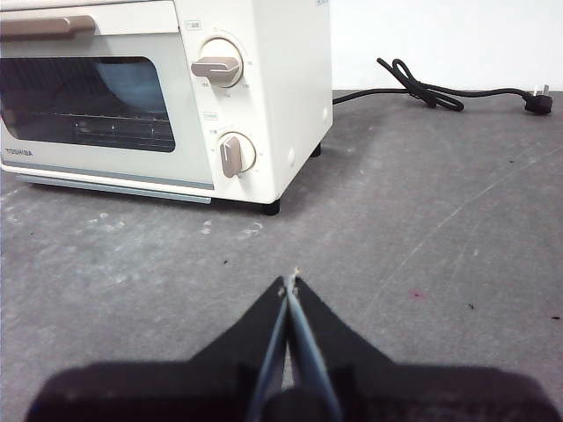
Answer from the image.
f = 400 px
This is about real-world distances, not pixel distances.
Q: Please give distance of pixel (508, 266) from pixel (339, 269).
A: Roughly 13.2 cm in a straight line.
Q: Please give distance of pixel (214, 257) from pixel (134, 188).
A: Roughly 13.9 cm in a straight line.
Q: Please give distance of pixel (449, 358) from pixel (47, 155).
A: Roughly 44.9 cm in a straight line.
